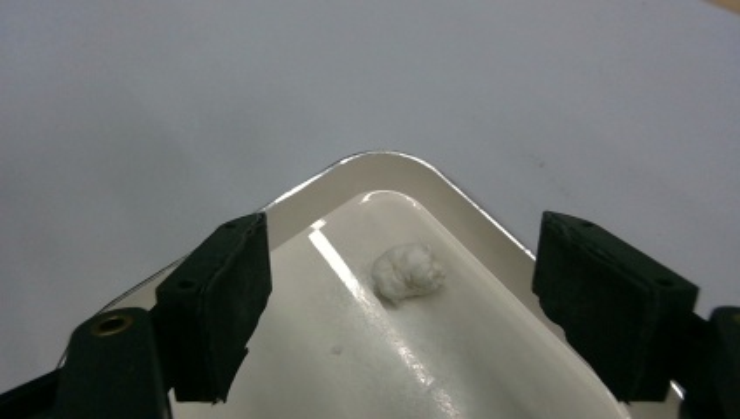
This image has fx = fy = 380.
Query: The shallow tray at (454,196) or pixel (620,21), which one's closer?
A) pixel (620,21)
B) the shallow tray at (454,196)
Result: B
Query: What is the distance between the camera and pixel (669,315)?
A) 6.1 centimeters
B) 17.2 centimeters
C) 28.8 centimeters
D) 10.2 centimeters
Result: A
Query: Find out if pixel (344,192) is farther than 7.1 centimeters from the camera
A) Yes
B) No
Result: A
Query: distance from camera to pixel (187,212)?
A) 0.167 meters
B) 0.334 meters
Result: A
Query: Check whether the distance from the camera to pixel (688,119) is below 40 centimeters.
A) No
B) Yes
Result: B
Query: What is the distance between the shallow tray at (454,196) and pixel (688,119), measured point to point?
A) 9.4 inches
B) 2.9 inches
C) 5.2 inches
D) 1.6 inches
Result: C
